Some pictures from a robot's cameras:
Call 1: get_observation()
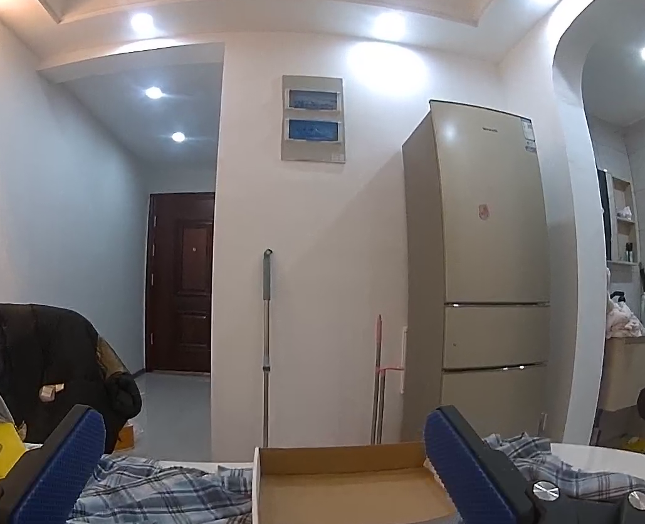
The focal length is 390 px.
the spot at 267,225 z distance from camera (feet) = 6.0
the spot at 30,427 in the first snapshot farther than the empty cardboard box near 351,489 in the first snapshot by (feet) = 2.1
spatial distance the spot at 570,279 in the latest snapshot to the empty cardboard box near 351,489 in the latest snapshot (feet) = 5.6
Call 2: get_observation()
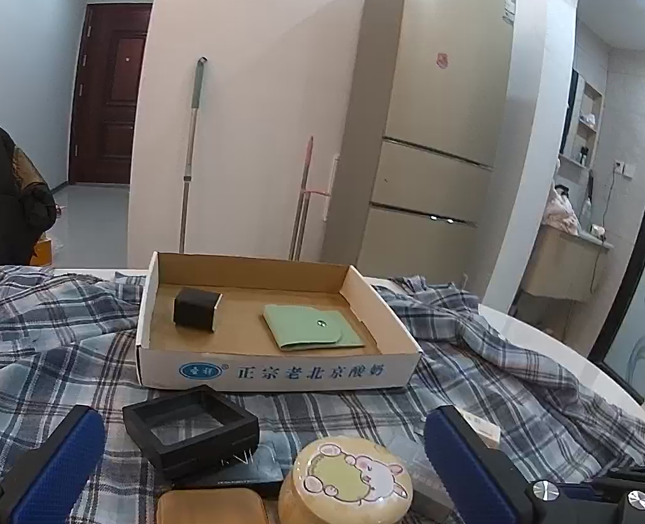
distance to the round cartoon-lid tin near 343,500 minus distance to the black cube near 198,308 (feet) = -0.6
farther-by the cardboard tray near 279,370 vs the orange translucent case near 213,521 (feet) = 0.4
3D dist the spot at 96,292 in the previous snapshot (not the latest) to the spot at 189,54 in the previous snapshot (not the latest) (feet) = 7.1
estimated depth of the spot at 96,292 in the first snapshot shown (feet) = 9.6
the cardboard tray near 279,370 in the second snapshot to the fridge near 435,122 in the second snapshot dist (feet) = 4.3
